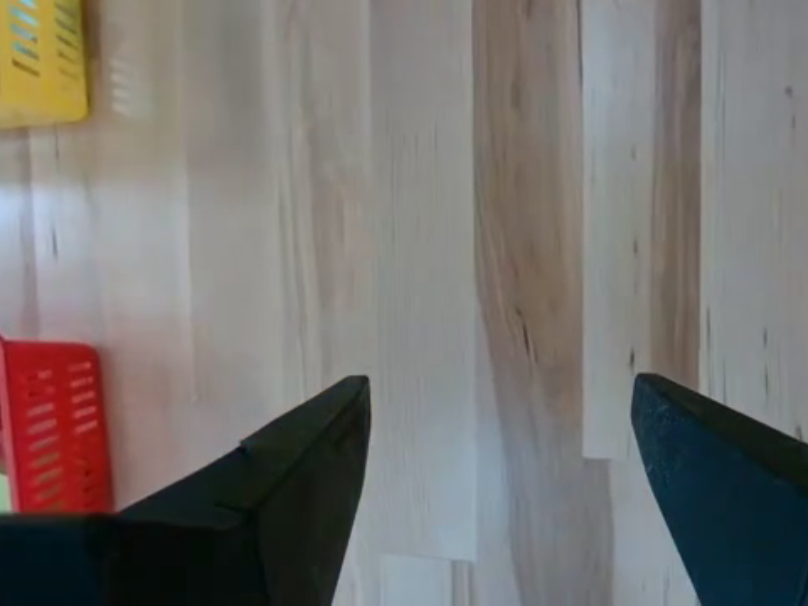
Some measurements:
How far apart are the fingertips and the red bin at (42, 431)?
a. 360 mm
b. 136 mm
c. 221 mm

c

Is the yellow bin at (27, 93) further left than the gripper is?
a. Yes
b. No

a

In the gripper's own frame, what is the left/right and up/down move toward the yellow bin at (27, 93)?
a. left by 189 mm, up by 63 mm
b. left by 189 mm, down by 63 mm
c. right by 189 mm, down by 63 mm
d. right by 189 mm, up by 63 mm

a

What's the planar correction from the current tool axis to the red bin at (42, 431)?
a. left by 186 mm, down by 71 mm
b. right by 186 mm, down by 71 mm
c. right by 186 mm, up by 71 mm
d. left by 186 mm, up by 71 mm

a

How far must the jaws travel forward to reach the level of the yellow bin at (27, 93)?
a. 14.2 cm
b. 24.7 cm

a

